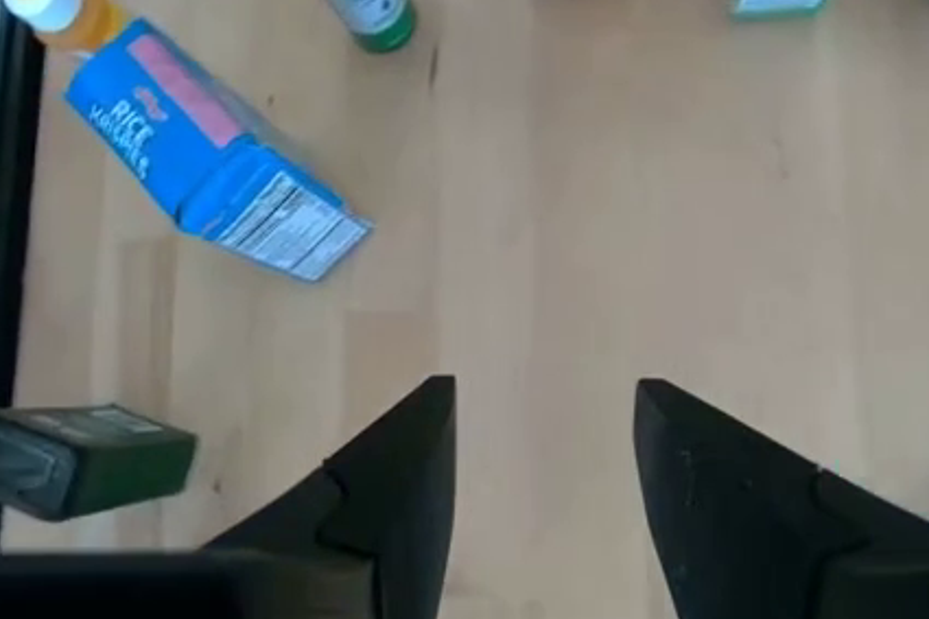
### Whether the blue box @ (x=208, y=152) is to the gripper's right. Yes or no?
No.

### Find how much the blue box @ (x=208, y=152) is above or below the end effector axis, per the wrist camera.
Up: 15 mm.

### Tell me how much farther the gripper must advance to line up with the blue box @ (x=208, y=152).
140 mm.

